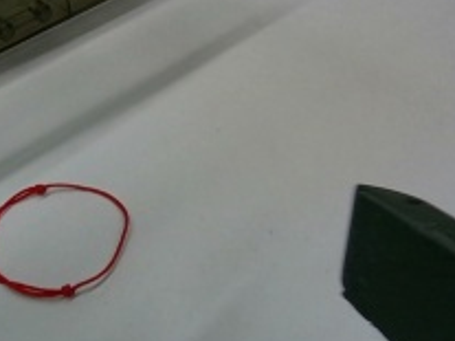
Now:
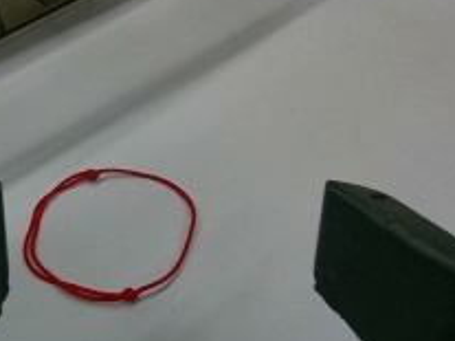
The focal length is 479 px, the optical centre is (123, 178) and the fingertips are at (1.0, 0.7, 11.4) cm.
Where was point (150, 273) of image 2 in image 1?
[87, 271]
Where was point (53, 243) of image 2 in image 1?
[4, 249]
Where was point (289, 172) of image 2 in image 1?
[213, 184]
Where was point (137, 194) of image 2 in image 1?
[79, 205]
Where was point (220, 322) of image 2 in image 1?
[146, 312]
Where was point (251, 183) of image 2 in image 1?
[180, 194]
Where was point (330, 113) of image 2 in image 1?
[253, 133]
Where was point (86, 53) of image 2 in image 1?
[41, 83]
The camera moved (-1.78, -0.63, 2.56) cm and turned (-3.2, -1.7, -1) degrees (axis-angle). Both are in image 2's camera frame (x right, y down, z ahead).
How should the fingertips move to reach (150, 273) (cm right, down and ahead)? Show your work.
Same point in image 1: (87, 271)
Lens distortion: small
Without the rotation = (87, 271) rotated by (3.2, 1.7, 1) degrees = (100, 243)
Parallax in x = 100 - 150 = -50 px
Pixels from centre = 100 - 123 = -23 px
Depth = (focal length * move right - pixels from centre * move ahead) / parallax = (479 * (-1.78) - (-23) * 2.56) / (-50) = (-852.62 - (-58.88)) / (-50) = -793.74 / (-50) = 15.9 cm
Right of the camera = (x - centre x) * depth / focal length = (150 - 123) * 15.9 / 479 = 0.9 cm
Down from the camera = (y - centre y) * depth / focal length = (273 - 178) * 15.9 / 479 = 3.2 cm
Offset = (right, down, depth) - fingertips = (0.9, 3.2, 15.9) - (1.0, 0.7, 11.4) = (-0.1, 2.5, 4.5) cm
Between the fingers? no
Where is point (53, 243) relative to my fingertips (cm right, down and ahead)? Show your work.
Same point in image 1: (4, 249)
Lens distortion: small
Without the rotation = (4, 249) rotated by (3.2, 1.7, 1) degrees = (19, 220)
Parallax in x = 19 - 53 = -34 px
Pixels from centre = 19 - 123 = -104 px
Depth = (focal length * move right - pixels from centre * move ahead) / parallax = (479 * (-1.78) - (-104) * 2.56) / (-34) = (-852.62 - (-266.24)) / (-34) = -586.38 / (-34) = 17.2 cm
Right of the camera = (x - centre x) * depth / focal length = (53 - 123) * 17.2 / 479 = -2.5 cm
Down from the camera = (y - centre y) * depth / focal length = (243 - 178) * 17.2 / 479 = 2.3 cm
Offset = (right, down, depth) - fingertips = (-2.5, 2.3, 17.2) - (1.0, 0.7, 11.4) = (-3.5, 1.6, 5.8) cm
Between the fingers? no
